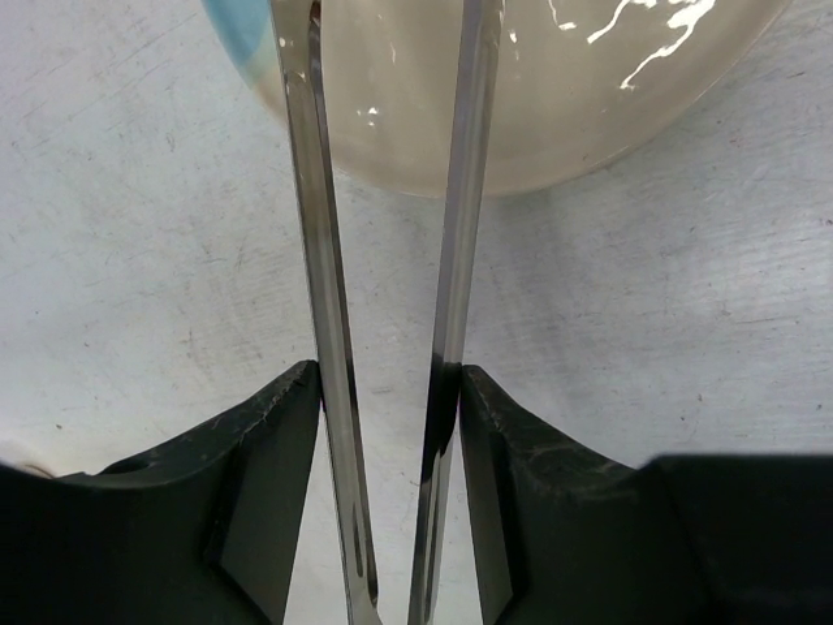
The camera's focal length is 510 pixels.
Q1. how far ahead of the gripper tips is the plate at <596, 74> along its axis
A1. 7.3 cm

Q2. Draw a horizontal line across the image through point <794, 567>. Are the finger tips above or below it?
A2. Above

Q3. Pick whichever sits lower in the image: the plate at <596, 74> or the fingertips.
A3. The fingertips

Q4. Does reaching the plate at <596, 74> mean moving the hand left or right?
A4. Right

